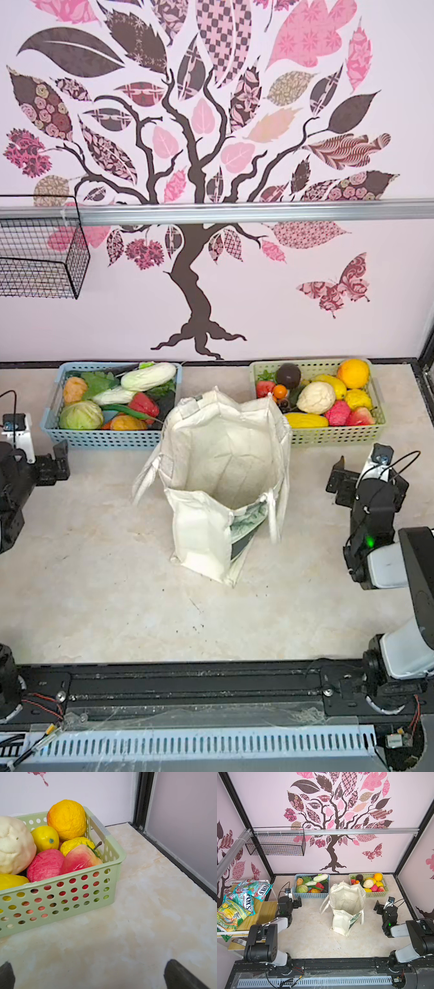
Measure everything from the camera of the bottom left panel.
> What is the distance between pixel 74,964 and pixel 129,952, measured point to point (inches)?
around 2.6 inches
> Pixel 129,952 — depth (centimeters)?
around 19.0 centimeters
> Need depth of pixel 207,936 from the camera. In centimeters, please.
around 21.3 centimeters
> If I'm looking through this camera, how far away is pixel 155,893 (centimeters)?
around 26.5 centimeters
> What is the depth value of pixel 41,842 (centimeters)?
around 23.7 centimeters
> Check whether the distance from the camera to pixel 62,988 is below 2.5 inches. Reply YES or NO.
NO
